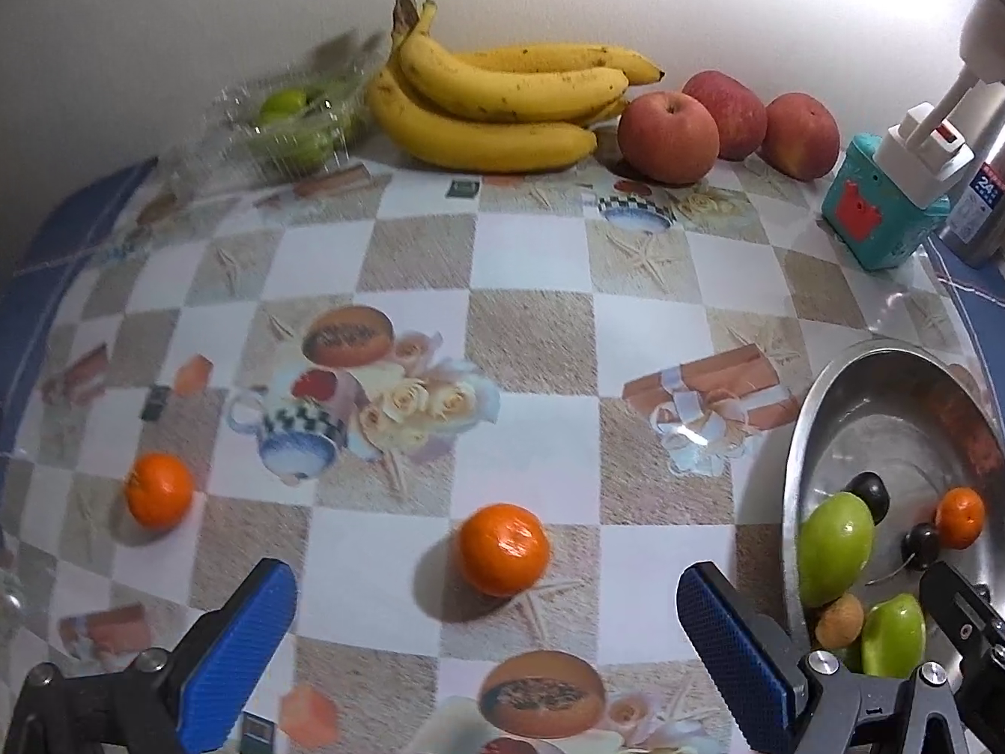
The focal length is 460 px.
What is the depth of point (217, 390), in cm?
23.3
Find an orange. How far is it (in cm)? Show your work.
Location: (502, 540)
Opposite edges: (458, 550), (550, 550)
Size in pixels = 550 - 458 = 92 px
Actual size ~ 3.5 cm
Depth = focal length * actual size / size in pixels = 460 * 3.5 / 92 = 17.5 cm
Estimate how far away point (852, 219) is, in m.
0.234
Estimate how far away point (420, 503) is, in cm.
20.3
